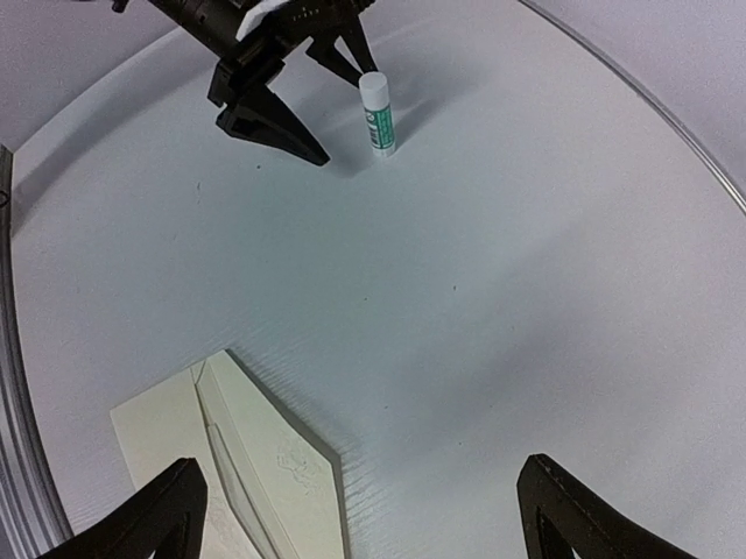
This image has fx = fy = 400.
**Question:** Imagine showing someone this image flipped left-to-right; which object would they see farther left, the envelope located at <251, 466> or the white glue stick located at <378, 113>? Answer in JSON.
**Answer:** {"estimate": "the white glue stick"}

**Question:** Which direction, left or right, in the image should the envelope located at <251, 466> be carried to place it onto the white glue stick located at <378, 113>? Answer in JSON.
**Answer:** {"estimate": "right"}

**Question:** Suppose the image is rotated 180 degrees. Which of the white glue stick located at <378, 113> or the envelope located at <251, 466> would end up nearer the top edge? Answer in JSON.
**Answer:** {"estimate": "the envelope"}

